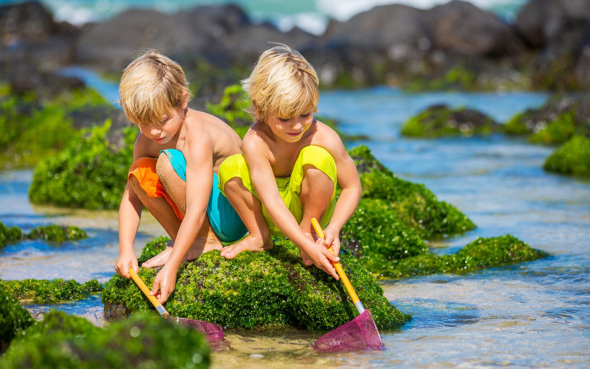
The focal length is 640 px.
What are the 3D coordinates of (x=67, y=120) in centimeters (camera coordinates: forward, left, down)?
(1074, 379, -107)

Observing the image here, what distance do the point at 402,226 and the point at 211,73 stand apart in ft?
47.6

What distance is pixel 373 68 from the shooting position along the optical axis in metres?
22.4

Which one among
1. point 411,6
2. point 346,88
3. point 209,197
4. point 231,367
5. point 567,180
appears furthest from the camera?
point 411,6

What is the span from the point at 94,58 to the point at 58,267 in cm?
2282

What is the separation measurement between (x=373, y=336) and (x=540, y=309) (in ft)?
4.10

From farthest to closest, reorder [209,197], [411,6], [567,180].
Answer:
[411,6]
[567,180]
[209,197]

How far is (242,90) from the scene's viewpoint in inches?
351

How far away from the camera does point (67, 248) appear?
550 centimetres

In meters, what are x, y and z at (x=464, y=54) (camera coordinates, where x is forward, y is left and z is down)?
(22.09, -5.82, -4.44)

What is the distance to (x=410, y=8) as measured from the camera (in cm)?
2609

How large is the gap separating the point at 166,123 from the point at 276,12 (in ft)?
141

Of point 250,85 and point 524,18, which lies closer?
point 250,85

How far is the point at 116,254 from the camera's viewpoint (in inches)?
212

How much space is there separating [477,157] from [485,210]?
348 cm

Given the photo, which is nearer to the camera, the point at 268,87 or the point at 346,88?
the point at 268,87

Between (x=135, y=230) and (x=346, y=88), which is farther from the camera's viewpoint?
(x=346, y=88)

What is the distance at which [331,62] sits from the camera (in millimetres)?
22047

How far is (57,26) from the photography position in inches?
1204

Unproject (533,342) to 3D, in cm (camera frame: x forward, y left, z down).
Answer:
(338, -125, 83)

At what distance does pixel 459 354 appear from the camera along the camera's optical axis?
3.22 metres

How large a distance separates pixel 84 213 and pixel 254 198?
149 inches

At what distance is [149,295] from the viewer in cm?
353
